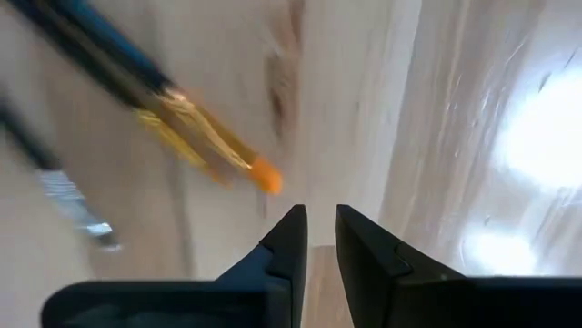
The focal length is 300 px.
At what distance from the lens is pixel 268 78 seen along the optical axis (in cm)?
10.4

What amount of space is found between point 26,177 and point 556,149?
228 mm

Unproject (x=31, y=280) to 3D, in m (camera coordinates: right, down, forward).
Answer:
(-0.105, 0.046, 0.115)

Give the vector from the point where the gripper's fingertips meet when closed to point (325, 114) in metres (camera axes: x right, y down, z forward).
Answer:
(0.000, -0.037, 0.004)

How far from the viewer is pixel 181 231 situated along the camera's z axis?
0.121m

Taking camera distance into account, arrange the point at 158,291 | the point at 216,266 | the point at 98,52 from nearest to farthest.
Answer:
the point at 158,291 → the point at 98,52 → the point at 216,266

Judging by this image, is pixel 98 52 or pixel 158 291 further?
pixel 98 52

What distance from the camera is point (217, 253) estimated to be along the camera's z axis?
0.129 meters

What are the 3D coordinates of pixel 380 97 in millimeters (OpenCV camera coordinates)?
(33, -26, 115)

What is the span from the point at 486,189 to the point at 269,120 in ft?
0.380

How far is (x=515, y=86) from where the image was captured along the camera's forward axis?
0.414 ft

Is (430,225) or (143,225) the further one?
(430,225)

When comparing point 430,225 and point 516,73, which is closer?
point 516,73

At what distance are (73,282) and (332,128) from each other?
0.405 feet

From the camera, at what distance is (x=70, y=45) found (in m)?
0.087

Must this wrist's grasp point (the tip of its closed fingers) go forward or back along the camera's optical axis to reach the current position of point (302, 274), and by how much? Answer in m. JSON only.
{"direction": "back", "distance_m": 0.032}

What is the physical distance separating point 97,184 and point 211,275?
0.201 feet

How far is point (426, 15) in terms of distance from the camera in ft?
0.348

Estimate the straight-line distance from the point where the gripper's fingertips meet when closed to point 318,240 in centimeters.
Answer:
3.4

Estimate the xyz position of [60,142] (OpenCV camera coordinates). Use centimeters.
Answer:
(-7.9, -0.7, 9.7)

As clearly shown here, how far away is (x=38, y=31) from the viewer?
0.276 feet

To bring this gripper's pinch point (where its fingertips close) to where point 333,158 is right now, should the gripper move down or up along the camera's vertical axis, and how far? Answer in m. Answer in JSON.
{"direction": "up", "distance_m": 0.021}

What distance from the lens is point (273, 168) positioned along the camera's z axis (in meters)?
0.118

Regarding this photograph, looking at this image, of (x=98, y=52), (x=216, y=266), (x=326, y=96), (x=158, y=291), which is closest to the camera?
(x=158, y=291)

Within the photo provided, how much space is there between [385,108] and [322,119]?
26 millimetres

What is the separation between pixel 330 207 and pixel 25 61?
0.117 metres

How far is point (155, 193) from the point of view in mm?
112
